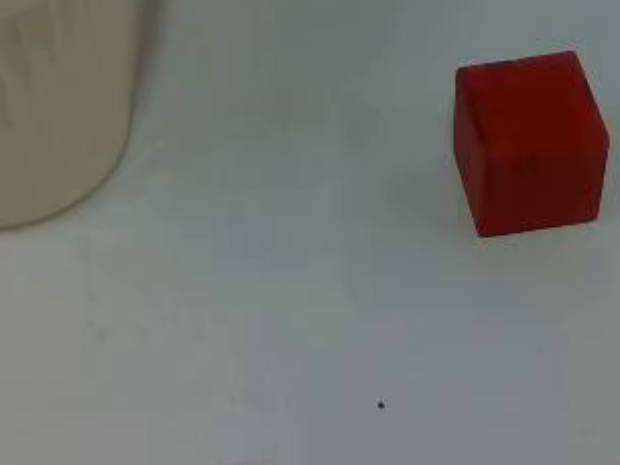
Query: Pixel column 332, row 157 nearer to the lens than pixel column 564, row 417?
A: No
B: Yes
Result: A: No
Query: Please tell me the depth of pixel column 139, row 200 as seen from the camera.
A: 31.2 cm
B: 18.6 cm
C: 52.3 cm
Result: C: 52.3 cm
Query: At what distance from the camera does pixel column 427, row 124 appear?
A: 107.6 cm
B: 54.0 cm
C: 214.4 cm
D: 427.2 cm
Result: B: 54.0 cm
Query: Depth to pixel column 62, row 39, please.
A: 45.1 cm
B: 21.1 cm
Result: A: 45.1 cm
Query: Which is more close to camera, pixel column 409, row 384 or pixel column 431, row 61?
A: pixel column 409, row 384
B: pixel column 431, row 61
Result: A: pixel column 409, row 384
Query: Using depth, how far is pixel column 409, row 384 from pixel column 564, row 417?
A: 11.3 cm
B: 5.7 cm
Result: B: 5.7 cm
